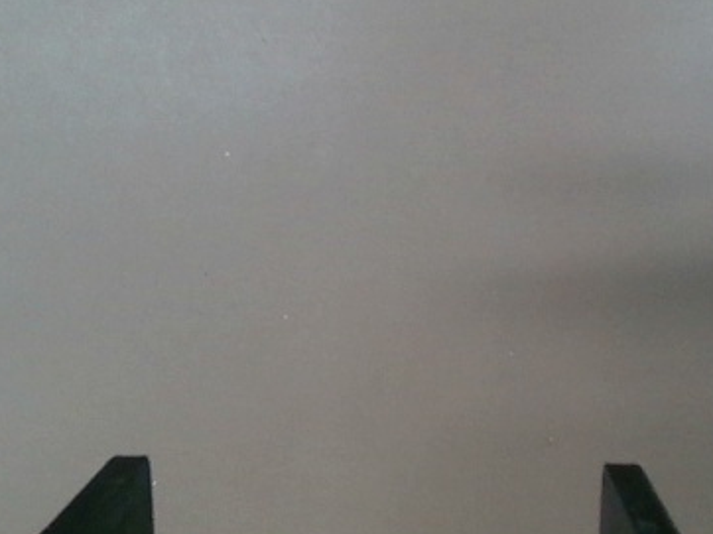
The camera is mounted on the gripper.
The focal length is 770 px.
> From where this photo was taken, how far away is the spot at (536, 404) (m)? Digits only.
0.631
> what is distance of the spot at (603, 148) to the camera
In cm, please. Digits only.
58.3
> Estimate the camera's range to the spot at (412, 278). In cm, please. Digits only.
61.5
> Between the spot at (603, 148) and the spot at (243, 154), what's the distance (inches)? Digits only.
11.1
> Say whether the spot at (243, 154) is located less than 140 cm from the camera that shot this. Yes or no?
Yes.
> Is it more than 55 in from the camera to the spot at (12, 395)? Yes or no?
No.
